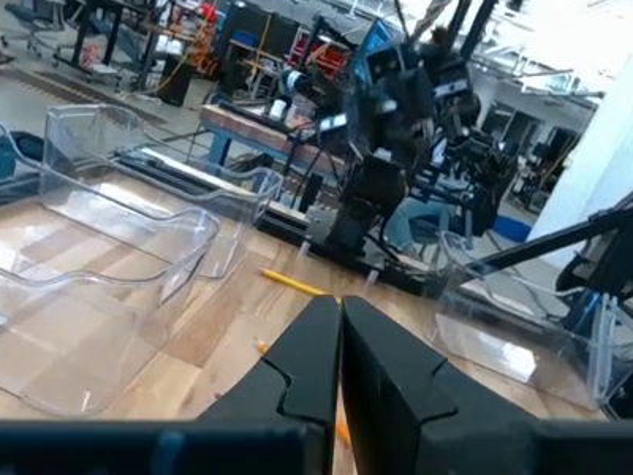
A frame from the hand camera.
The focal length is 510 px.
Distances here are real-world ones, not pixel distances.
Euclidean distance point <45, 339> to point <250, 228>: 0.37m
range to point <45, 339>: 0.36m
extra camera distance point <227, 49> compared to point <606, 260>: 3.68m
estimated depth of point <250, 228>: 0.71m
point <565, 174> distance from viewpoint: 4.15m
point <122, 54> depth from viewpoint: 4.50m
